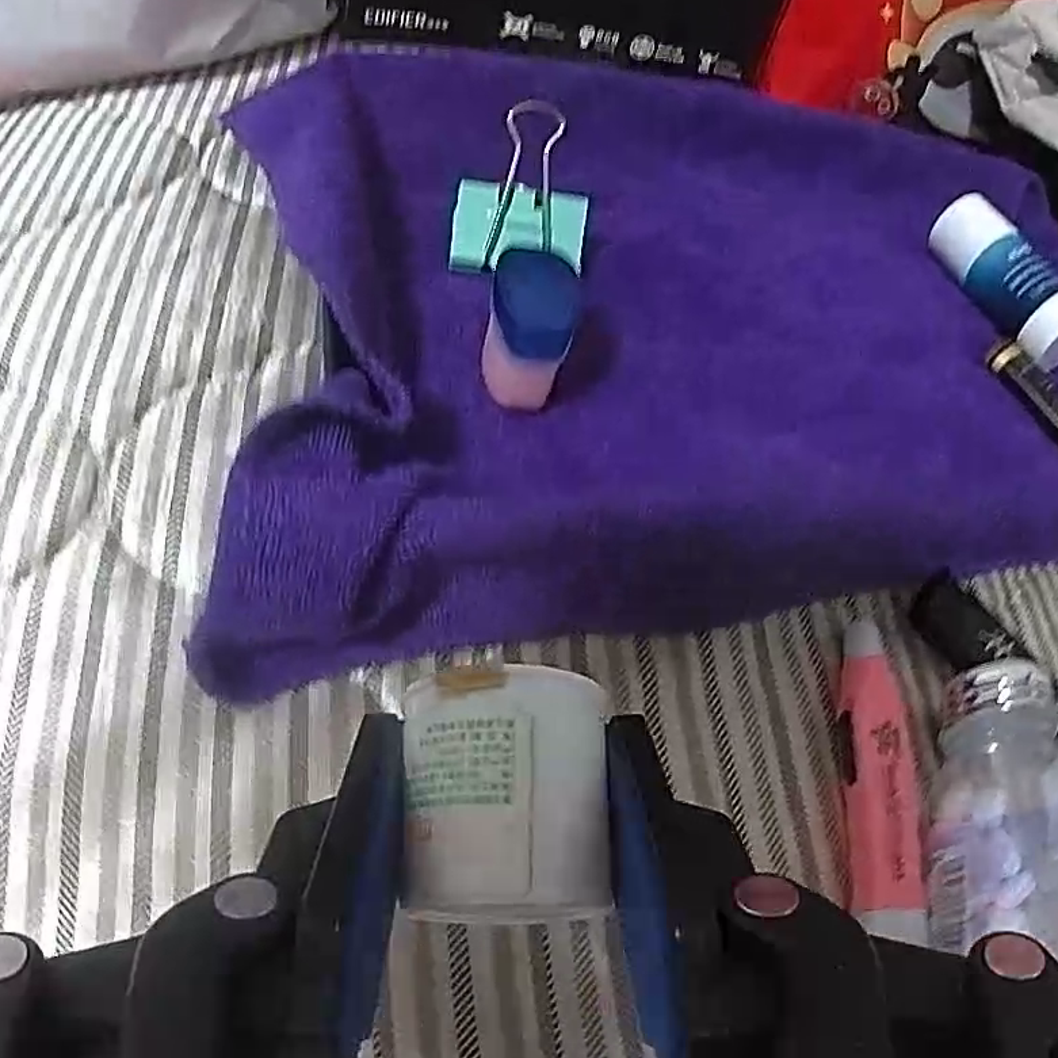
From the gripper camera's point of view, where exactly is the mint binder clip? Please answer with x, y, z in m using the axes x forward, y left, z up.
(0.248, -0.007, 0.093)

